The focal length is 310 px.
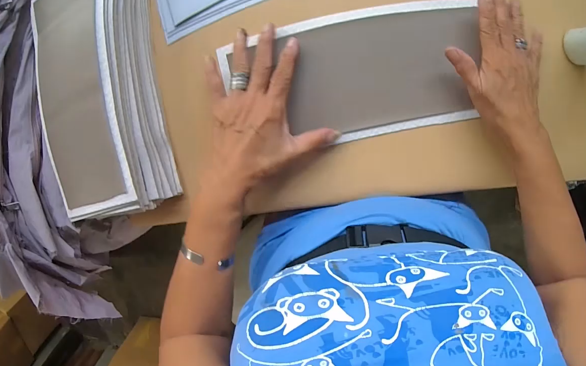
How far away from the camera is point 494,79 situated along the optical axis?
0.221 meters

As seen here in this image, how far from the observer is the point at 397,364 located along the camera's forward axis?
15.0 centimetres

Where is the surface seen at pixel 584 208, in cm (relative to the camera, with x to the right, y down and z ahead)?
(73.6, 4.6, 52.8)

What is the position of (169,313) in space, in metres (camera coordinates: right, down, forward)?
(-0.131, 0.126, 0.277)

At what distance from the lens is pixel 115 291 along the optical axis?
1.462 metres

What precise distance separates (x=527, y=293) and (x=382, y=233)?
0.136 m

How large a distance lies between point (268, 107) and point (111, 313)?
37.0cm

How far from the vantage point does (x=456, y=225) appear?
0.281 m

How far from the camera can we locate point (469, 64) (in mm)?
230

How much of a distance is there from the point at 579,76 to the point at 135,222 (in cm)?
59.2

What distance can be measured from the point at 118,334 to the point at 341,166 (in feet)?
6.846

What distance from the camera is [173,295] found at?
27.9cm

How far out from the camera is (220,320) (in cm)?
26.9

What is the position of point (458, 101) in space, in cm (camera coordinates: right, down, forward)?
(16.7, -8.9, 27.9)

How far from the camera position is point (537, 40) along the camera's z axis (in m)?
0.218

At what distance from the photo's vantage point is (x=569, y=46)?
0.214 m
